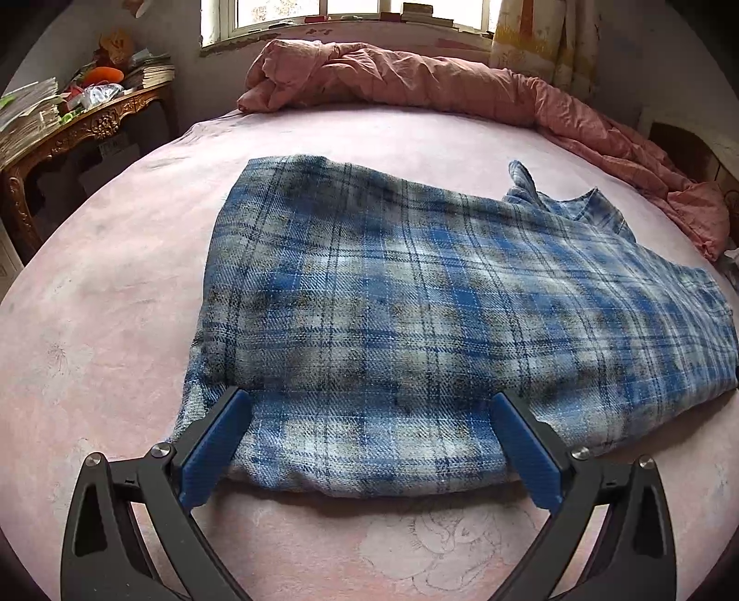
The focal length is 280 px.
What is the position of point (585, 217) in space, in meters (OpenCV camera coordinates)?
(0.253, -0.107, 0.246)

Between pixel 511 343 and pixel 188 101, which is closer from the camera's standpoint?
pixel 511 343

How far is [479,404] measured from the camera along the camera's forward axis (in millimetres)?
106

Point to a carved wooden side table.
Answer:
[79, 134]

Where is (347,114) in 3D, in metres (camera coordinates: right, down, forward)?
(-0.050, -0.457, 0.555)

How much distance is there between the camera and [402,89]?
0.634 m

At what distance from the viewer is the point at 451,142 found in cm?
41.9

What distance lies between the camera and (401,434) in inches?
3.85

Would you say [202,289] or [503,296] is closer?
[503,296]

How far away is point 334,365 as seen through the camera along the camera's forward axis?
107 millimetres

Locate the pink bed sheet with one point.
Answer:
(102, 324)

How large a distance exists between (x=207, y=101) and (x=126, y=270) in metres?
1.235

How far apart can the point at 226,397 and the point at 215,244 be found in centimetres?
8.1

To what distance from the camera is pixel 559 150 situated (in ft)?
1.861

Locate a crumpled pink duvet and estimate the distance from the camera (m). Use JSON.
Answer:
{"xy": [439, 88], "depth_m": 0.633}

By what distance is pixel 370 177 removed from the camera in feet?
0.562

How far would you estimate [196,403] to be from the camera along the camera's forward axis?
0.091 m

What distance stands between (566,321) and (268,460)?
15.4 cm

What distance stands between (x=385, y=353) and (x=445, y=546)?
3.25 inches
